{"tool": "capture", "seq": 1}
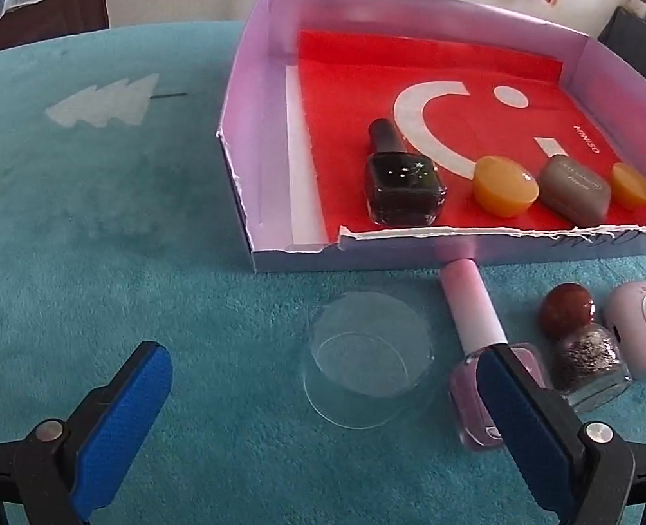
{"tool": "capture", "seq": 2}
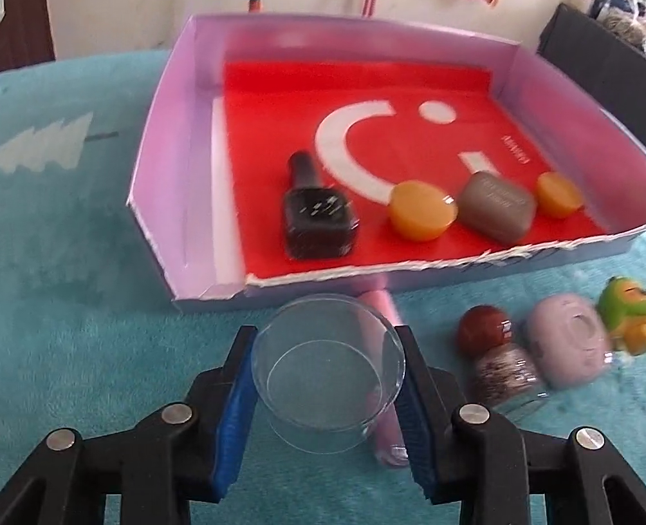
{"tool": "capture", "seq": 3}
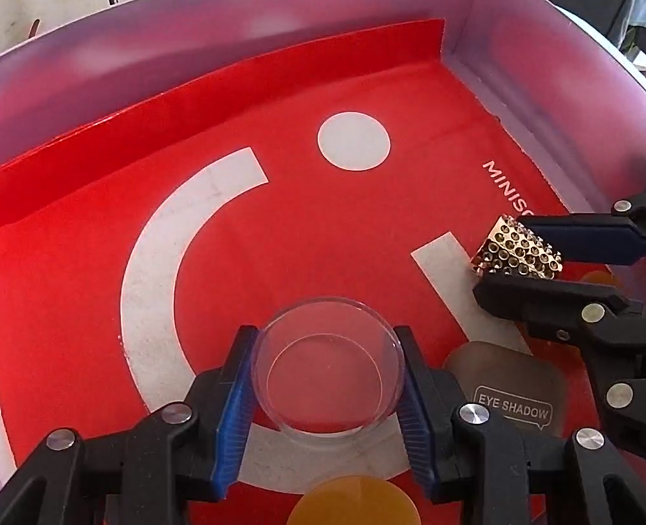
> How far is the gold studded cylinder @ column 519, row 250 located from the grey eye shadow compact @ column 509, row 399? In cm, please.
Best guess: 5.1 cm.
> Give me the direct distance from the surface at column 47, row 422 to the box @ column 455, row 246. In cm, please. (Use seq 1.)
They're about 14.1 cm apart.
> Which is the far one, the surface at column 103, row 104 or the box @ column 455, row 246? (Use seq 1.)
The surface at column 103, row 104 is the farther one.
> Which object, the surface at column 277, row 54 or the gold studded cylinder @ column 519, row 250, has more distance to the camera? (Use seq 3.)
the surface at column 277, row 54
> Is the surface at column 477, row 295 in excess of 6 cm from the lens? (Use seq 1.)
Yep
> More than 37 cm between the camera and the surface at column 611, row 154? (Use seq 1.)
Nope
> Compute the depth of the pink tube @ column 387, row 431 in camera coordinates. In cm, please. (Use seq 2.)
13.3 cm from the camera.
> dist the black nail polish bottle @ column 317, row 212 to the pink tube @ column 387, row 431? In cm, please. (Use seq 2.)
About 10.5 cm.
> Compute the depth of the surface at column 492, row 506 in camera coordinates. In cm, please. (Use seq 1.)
11.1 cm.
